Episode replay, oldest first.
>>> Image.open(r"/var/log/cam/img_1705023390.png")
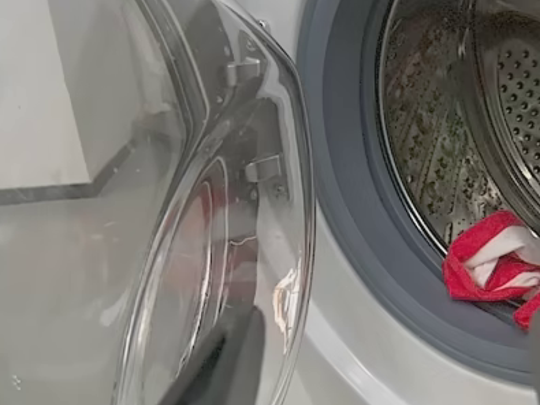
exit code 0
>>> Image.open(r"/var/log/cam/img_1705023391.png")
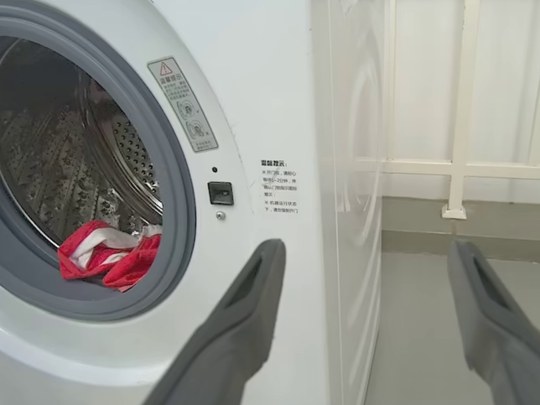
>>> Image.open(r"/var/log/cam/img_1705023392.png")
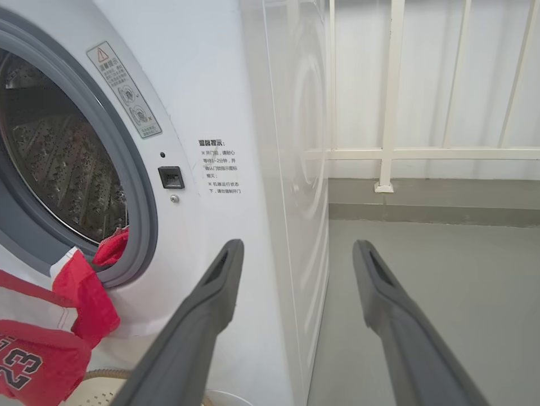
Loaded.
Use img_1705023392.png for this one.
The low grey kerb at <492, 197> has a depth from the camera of 39.7 inches.
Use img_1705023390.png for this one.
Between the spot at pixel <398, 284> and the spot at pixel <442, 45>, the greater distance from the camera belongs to the spot at pixel <442, 45>.
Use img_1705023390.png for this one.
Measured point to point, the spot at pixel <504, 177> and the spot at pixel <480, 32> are 6.9 inches apart.
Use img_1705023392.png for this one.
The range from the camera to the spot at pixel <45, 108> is 22.9 inches.
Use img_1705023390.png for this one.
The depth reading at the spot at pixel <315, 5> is 19.2 inches.
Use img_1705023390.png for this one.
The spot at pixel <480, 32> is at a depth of 31.5 inches.
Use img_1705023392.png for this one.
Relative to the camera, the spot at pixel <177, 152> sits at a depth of 10.6 inches.
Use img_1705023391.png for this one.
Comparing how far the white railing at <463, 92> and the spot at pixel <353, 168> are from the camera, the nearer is the spot at pixel <353, 168>.
